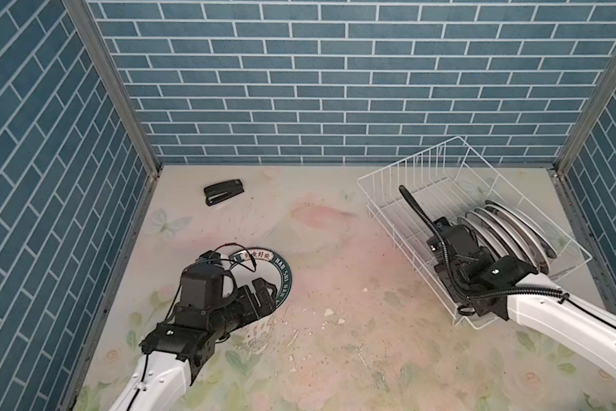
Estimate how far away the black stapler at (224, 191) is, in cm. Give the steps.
True span ~ 11.0 cm
Endpoints: (203, 198), (244, 184)
Apparent span = sqrt((244 - 203)**2 + (198 - 184)**2) = 43 px
Focal length ~ 430 px
Distance = focal length * true span / apparent span = 430 * 11.0 / 43 = 110.0 cm
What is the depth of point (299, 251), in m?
1.052
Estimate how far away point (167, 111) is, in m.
1.131
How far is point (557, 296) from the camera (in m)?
0.548
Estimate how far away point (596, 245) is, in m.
1.126
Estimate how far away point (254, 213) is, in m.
1.126
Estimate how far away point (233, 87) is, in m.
1.069
